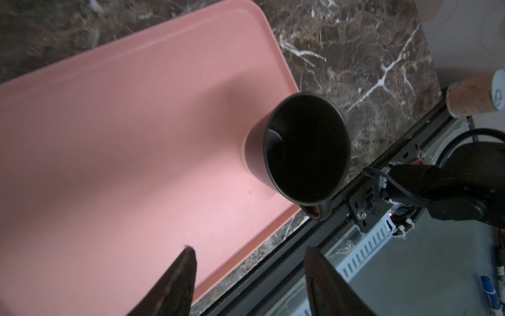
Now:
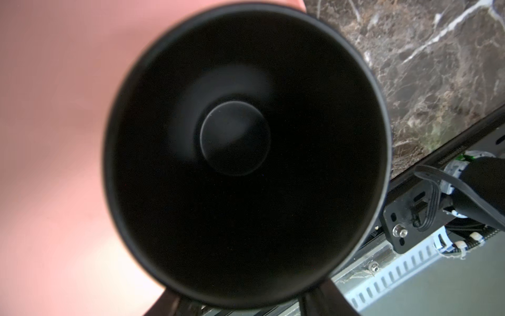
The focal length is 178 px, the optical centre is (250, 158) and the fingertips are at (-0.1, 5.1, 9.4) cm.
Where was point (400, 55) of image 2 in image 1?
[344, 107]
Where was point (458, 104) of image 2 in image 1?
[379, 135]
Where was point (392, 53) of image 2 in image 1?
[340, 106]
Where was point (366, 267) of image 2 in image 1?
[345, 245]
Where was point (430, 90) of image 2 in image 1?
[363, 127]
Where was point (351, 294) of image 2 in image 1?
[338, 268]
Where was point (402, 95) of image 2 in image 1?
[349, 129]
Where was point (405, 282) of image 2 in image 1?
[372, 258]
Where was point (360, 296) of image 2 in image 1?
[344, 271]
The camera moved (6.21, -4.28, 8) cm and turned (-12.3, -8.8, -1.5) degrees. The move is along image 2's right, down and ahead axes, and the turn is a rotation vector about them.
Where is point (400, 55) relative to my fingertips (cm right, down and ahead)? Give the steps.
Same point in image 1: (344, 107)
Lens distortion: small
Without the rotation = (344, 107) rotated by (12.3, 8.8, 1.5) degrees = (396, 57)
Parallax in x = 396 − 400 = -4 px, too small to triangulate
Depth ≈ 16.4 cm
Right of the camera ≈ 14.0 cm
Down from the camera ≈ -8.9 cm
Offset = (right, down, depth) − fingertips = (14.0, -8.9, 16.4) − (-0.1, 5.1, 9.4) = (14.1, -14.0, 7.0) cm
Between the fingers? no
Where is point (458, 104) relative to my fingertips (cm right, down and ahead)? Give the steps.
Same point in image 1: (379, 135)
Lens distortion: small
Without the rotation = (379, 135) rotated by (12.3, 8.8, 1.5) degrees = (437, 92)
Parallax in x = 437 − 458 = -21 px
Pixels from centre = 437 − 250 = 187 px
Depth = (focal length × move right − pixels from centre × move ahead) ÷ parallax = (178 × 6.21 − 187 × 8) ÷ (-21) = (1105.38 − 1496) ÷ (-21) = -390.62 ÷ (-21) = 18.6 cm
Right of the camera ≈ 21.9 cm
Down from the camera ≈ -5.3 cm
Offset = (right, down, depth) − fingertips = (21.9, -5.3, 18.6) − (-0.1, 5.1, 9.4) = (22.0, -10.4, 9.2) cm
Between the fingers? no
